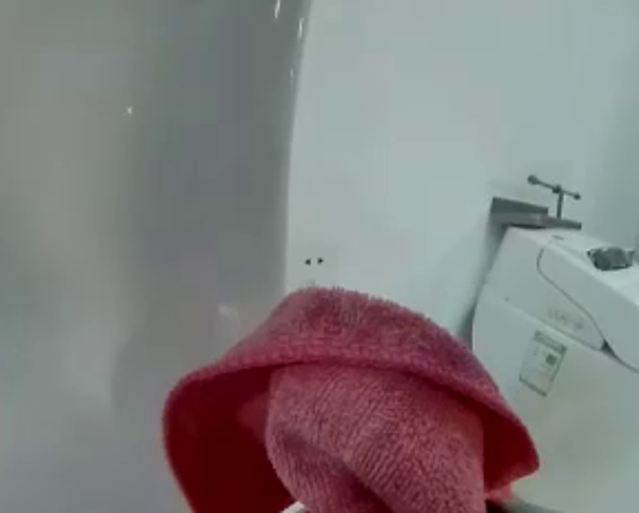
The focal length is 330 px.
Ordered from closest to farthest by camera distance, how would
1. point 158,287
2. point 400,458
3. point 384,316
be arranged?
point 400,458 → point 384,316 → point 158,287

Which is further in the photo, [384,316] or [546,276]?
[546,276]

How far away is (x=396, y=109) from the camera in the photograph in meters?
0.433

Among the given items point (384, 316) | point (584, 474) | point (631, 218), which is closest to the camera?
point (384, 316)

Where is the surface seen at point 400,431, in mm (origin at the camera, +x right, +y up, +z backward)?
(17, -39, -67)

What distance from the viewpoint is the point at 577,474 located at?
0.377 meters

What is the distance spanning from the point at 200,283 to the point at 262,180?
0.149 ft

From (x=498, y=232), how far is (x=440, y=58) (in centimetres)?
36.8

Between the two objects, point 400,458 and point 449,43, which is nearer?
point 400,458

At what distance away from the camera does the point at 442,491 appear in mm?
60

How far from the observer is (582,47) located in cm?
61.1

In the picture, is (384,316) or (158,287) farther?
(158,287)

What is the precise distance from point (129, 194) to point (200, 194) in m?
0.024

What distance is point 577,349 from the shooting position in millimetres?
387

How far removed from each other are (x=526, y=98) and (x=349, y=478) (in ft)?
2.376

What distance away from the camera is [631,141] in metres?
0.987

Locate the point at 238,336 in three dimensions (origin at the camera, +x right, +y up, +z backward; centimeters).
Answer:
(-3.6, -3.3, -14.9)

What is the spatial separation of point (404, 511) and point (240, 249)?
0.365 feet

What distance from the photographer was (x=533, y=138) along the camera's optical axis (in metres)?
0.615

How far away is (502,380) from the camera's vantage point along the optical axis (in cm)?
52.1

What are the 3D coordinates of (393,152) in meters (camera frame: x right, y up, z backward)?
(0.093, 0.142, -0.451)

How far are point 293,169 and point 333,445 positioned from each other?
1.137 feet

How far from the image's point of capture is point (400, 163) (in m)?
0.460
